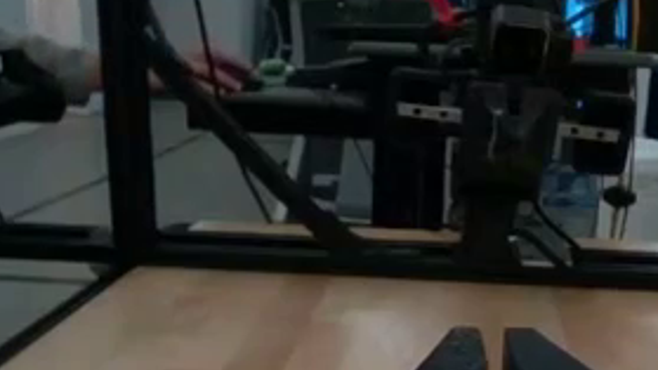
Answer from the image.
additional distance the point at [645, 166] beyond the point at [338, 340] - 206.8cm
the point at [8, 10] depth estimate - 483.4cm
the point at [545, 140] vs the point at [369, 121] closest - the point at [545, 140]
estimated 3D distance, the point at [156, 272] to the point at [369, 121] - 49.5cm
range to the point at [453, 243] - 80.4cm
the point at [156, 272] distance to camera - 78.9cm
